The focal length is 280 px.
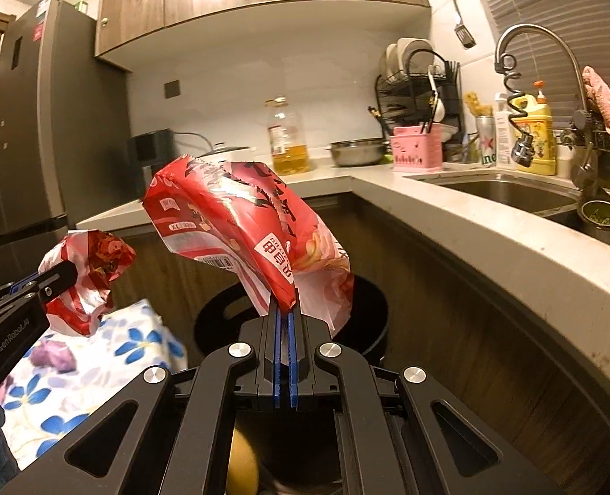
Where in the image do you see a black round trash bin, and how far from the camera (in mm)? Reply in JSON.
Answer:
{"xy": [369, 304], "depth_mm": 334}

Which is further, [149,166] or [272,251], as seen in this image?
[149,166]

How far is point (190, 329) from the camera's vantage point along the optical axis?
915mm

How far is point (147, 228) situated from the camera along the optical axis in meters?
0.783

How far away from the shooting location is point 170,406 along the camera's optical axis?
6.3 cm

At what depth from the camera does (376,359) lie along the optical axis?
0.236 m

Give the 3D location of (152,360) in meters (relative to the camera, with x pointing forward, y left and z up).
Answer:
(0.333, 0.222, -0.173)

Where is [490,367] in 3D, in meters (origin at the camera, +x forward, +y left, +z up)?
(0.244, -0.223, -0.145)

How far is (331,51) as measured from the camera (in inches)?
44.10

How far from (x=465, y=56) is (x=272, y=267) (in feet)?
3.802

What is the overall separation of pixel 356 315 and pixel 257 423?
0.653 ft

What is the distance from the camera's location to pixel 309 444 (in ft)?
0.794

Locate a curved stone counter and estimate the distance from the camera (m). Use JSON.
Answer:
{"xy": [510, 250], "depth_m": 0.183}

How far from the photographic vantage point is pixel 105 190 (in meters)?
0.930

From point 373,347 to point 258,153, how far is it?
1196 millimetres

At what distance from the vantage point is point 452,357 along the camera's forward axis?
34.2 cm

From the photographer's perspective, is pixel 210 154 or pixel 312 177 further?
pixel 210 154

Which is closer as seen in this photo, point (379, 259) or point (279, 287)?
point (279, 287)

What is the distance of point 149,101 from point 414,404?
1.563 meters

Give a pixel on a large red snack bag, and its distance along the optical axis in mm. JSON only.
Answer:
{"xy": [238, 223], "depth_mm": 116}
